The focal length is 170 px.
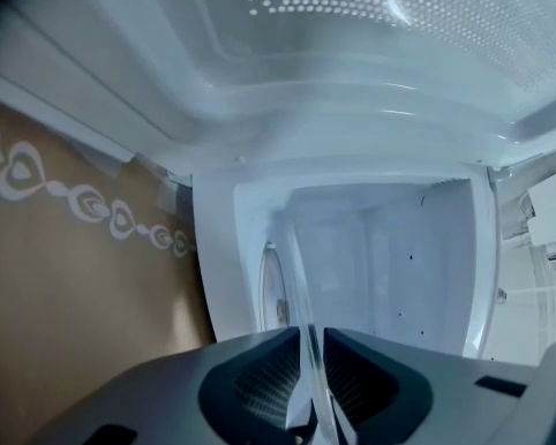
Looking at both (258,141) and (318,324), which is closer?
(258,141)

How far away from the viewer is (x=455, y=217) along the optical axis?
103 millimetres

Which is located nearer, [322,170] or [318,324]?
[322,170]

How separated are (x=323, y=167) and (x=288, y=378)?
123 millimetres

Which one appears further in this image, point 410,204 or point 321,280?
point 321,280

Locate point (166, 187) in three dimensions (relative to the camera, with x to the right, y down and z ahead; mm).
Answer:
(-75, -25, 112)

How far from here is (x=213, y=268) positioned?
0.11 metres

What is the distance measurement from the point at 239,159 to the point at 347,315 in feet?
1.22

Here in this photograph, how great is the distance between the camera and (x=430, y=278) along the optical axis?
145 millimetres

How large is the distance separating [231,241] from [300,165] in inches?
2.34

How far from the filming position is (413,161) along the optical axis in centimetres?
8.6

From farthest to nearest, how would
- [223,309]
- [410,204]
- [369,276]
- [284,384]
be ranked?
[369,276] → [410,204] → [223,309] → [284,384]

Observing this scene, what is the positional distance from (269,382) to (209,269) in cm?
7.3

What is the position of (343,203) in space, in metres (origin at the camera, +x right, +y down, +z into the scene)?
(0.117, -0.037, 0.303)

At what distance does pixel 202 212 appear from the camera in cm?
10.8

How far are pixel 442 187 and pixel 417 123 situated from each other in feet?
0.34

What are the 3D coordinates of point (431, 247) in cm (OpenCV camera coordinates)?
(16.2, 2.2, 14.0)

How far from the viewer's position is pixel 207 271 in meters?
0.11

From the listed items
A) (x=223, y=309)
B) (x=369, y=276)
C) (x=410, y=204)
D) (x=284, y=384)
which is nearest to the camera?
(x=284, y=384)

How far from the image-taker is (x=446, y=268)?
0.370 ft

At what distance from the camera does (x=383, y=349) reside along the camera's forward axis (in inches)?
2.10

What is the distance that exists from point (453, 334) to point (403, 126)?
183 millimetres

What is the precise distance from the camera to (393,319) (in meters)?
0.24
